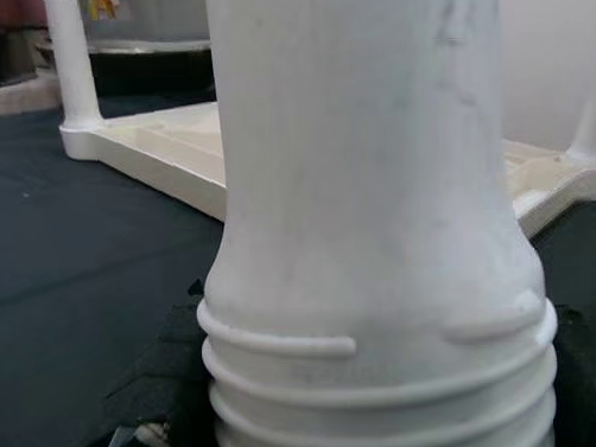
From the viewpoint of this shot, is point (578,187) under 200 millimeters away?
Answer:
No
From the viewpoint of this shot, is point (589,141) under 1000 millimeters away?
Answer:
Yes
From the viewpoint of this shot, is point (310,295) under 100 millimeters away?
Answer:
Yes
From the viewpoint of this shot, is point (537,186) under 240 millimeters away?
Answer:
No
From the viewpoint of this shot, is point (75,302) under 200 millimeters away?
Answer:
No
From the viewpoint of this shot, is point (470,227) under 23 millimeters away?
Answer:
No
